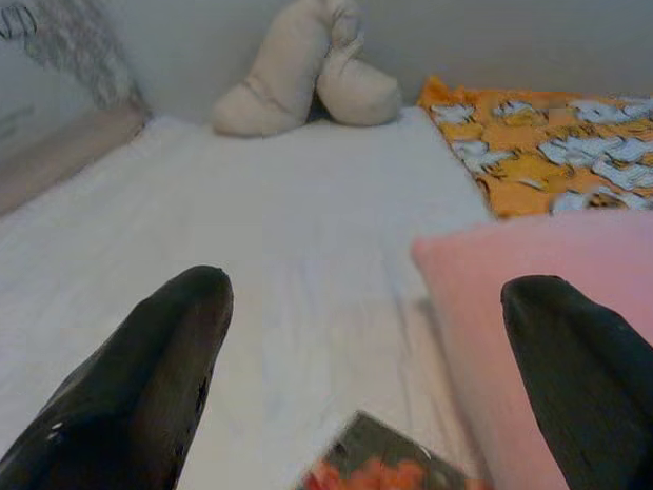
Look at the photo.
[request] Give me the range from the camera to the surface at (268, 64).
[reply] 37.1 in
[request] what is distance between the surface at (337, 374) and the surface at (408, 434)
[reply] 3.3 in
[request] What is the direct line distance between the surface at (432, 353) and the surface at (140, 75)?
[reply] 41.4 in
[request] How far back from the lens is the surface at (408, 434)?
[reply] 12.1 in
